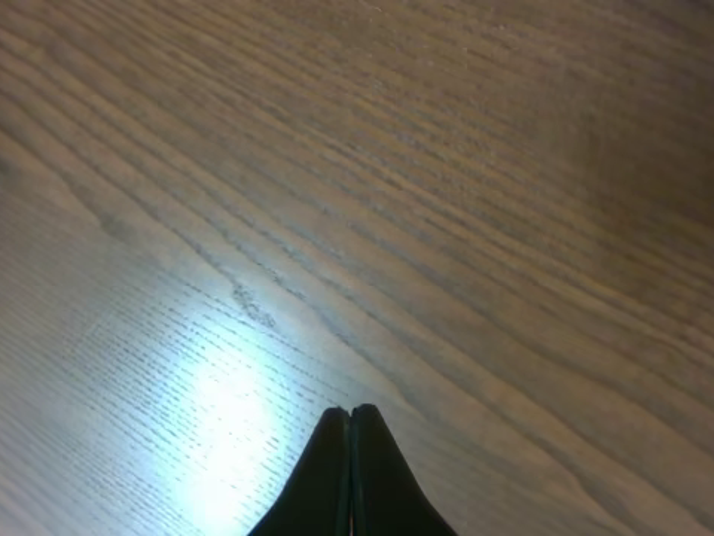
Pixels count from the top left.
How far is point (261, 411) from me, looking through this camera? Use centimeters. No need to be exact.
roughly 24cm

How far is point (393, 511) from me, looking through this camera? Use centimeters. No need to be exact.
roughly 6cm

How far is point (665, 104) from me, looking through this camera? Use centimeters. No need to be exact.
roughly 19cm

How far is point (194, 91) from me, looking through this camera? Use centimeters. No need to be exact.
roughly 23cm

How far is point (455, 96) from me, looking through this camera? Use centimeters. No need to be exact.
roughly 21cm

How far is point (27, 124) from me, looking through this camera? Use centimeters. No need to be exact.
roughly 25cm

